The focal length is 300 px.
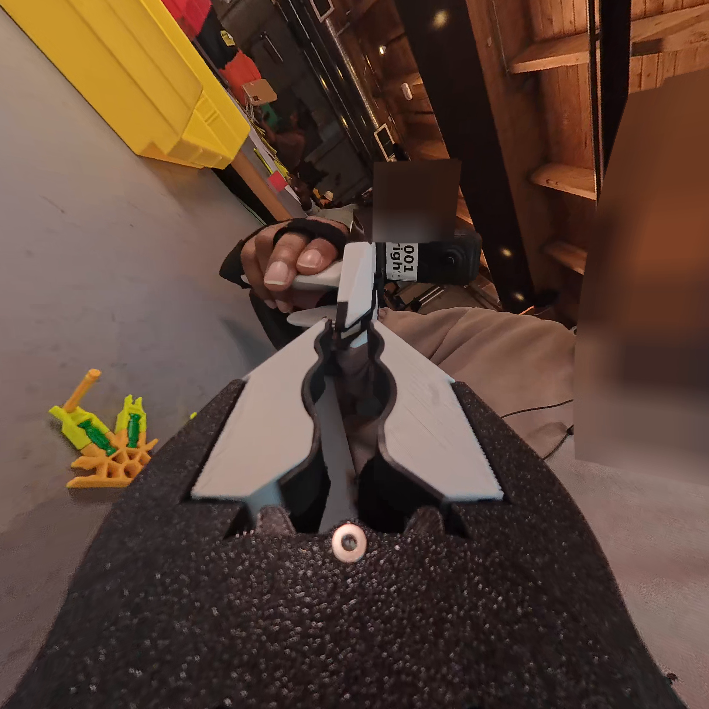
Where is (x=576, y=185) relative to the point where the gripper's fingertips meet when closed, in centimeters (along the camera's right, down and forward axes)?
(236.5, -178.4, 302.0)

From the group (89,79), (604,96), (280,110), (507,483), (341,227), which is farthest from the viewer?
(280,110)

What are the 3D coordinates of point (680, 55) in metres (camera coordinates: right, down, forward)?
(2.282, -2.088, 2.081)

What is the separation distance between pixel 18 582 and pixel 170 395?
3.83 inches

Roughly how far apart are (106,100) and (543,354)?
0.529m

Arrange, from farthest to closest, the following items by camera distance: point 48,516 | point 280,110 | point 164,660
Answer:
point 280,110
point 48,516
point 164,660

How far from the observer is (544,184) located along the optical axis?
354.1 cm

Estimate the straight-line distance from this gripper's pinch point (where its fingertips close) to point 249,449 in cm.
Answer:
9.2

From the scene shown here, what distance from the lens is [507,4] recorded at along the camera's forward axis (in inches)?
109.57

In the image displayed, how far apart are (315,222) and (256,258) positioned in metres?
0.058

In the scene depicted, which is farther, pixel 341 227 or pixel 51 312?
pixel 341 227

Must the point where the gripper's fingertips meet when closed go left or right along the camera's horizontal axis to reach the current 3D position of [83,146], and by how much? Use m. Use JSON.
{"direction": "left", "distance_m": 0.222}

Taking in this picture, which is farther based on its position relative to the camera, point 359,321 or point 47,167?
point 47,167

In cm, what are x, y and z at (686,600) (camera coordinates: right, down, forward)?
(20.7, 15.3, 18.5)

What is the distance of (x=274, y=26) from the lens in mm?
4643

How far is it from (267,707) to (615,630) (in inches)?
2.02

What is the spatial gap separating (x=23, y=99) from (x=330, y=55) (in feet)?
22.225

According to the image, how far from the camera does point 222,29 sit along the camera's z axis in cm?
112.3

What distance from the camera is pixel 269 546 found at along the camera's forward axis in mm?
51

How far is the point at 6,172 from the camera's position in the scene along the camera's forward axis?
16.8 cm

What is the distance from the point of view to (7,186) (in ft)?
0.534

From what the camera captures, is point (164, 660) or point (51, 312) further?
point (51, 312)

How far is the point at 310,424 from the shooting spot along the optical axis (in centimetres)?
8.0

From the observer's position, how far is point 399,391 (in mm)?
92

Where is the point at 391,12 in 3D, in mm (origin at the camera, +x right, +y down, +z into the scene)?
(506, -4669, 4059)

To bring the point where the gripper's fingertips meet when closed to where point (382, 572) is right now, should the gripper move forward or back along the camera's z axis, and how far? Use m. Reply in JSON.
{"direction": "back", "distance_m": 0.104}

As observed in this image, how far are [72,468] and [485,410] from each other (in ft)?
0.502
